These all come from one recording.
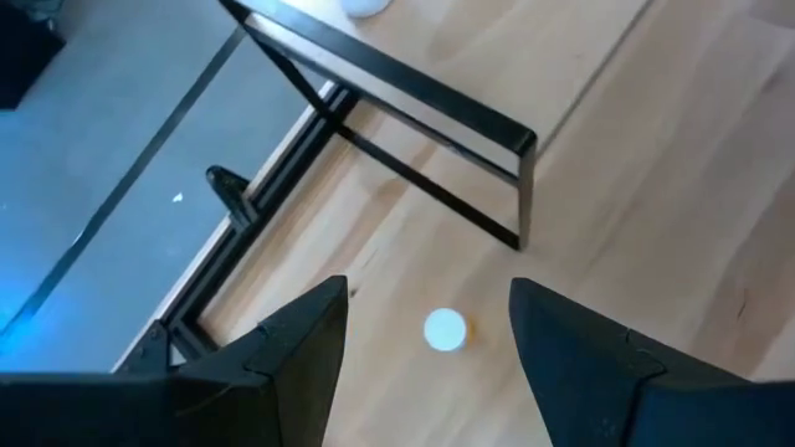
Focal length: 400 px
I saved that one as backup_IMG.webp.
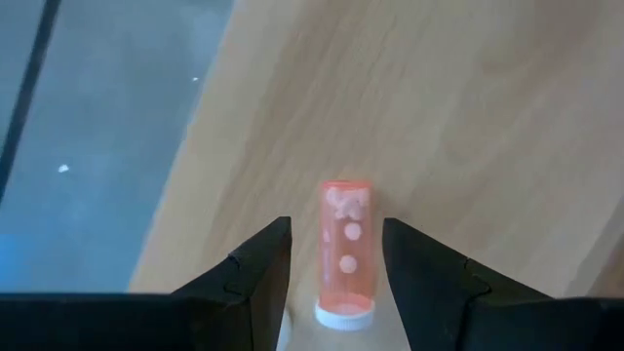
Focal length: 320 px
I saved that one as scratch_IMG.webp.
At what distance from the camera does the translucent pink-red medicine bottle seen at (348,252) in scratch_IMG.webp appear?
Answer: 151mm
